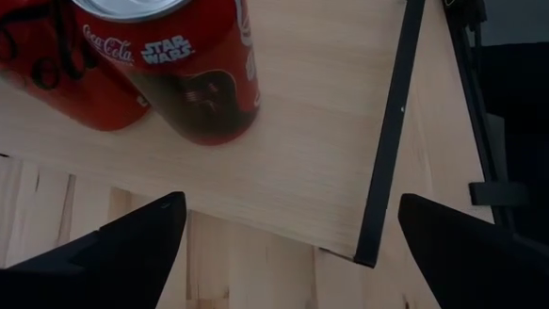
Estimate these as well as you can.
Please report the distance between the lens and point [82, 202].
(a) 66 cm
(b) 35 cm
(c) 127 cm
(b) 35 cm
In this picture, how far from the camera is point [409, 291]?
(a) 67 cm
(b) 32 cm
(b) 32 cm
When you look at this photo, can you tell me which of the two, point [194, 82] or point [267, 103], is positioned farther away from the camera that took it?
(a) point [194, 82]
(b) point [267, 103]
(b) point [267, 103]
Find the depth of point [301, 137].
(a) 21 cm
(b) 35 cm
(a) 21 cm
